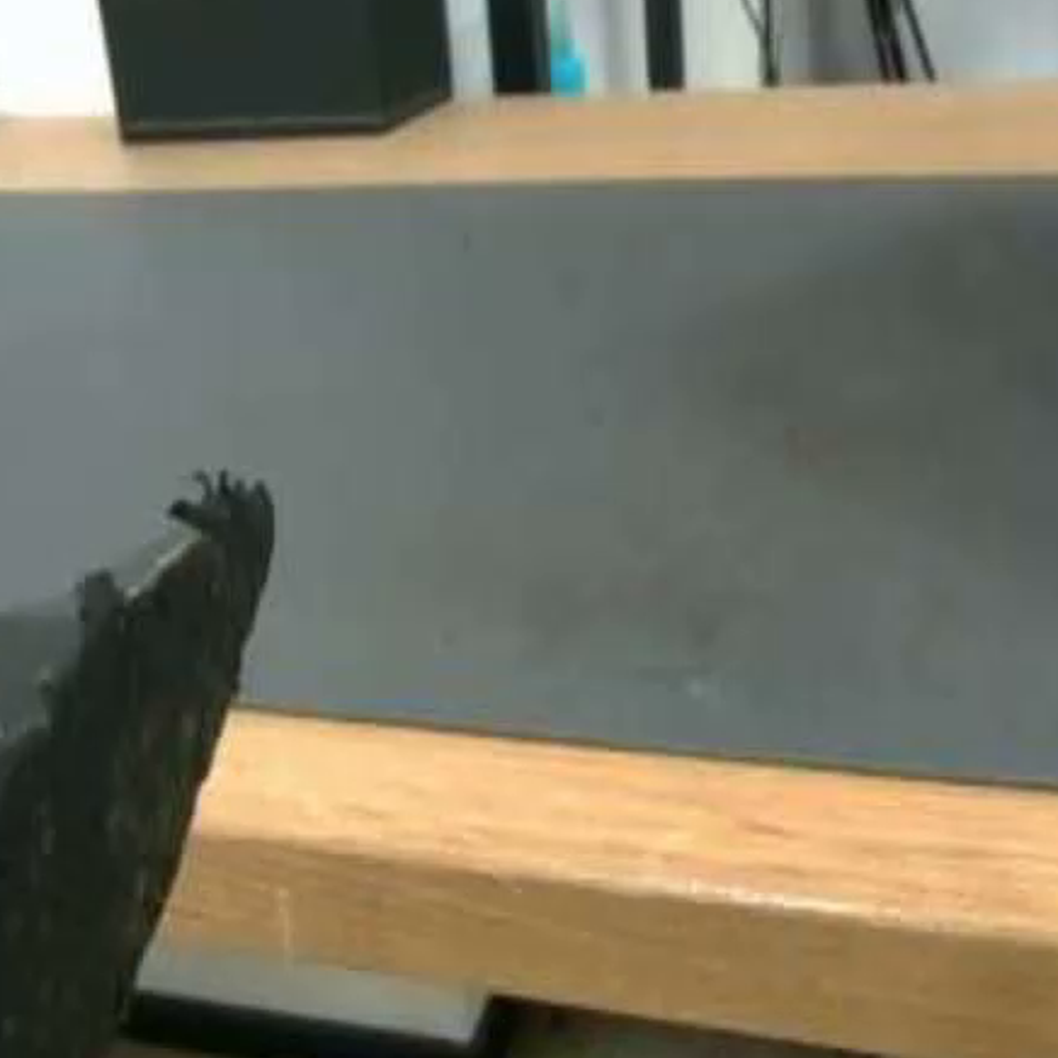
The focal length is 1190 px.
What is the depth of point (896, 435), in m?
0.35
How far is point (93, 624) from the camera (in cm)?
9.6
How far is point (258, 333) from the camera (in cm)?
46.6
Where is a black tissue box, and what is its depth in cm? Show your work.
Pixel: (243, 35)
Edge pixels: (108, 52), (444, 21)
Size in pixels = √((444 − 108)² + (52 − 21)²) = 337 px
Real size ≈ 22.7 cm
Depth = focal length × real size / size in pixels = 1190 × 22.7 / 337 = 80.2 cm
